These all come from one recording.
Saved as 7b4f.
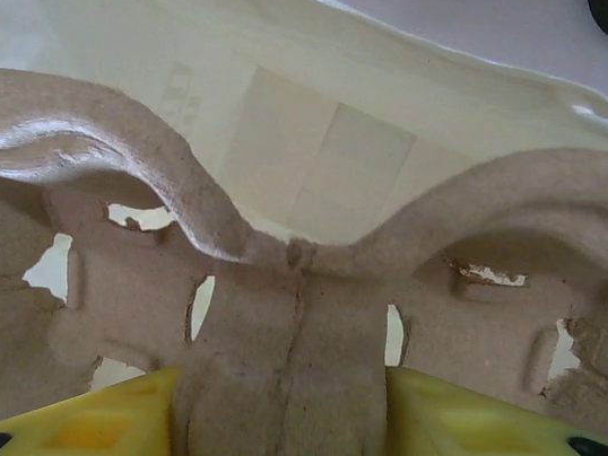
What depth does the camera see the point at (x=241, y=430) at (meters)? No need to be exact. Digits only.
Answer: 0.07
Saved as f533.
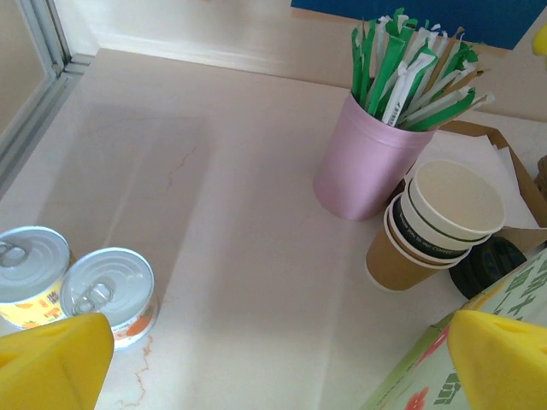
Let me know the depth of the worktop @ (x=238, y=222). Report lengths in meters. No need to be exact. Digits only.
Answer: 0.42
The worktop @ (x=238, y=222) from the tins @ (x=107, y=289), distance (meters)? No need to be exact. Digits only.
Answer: 0.18
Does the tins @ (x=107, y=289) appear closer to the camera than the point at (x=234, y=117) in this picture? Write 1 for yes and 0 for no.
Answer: 1
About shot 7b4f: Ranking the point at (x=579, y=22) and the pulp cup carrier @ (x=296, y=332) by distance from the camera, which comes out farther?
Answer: point at (x=579, y=22)
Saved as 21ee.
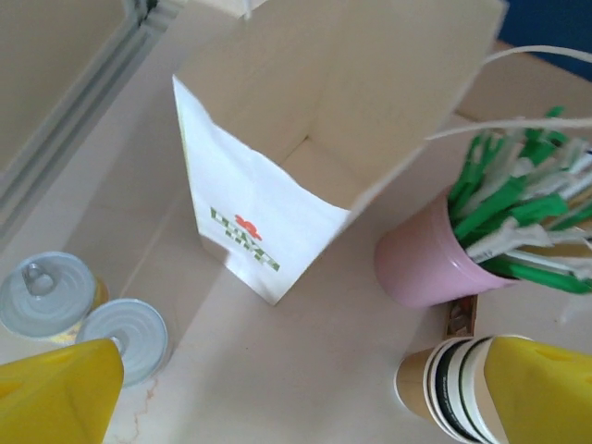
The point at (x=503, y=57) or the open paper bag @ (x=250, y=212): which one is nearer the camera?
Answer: open paper bag @ (x=250, y=212)
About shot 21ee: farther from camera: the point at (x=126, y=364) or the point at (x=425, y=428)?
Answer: point at (x=425, y=428)
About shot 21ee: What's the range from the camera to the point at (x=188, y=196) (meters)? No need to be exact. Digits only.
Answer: 0.43
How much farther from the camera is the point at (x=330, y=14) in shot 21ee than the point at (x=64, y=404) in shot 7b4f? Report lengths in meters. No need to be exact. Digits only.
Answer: 0.22
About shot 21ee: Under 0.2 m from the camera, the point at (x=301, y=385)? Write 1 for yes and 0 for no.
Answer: 0
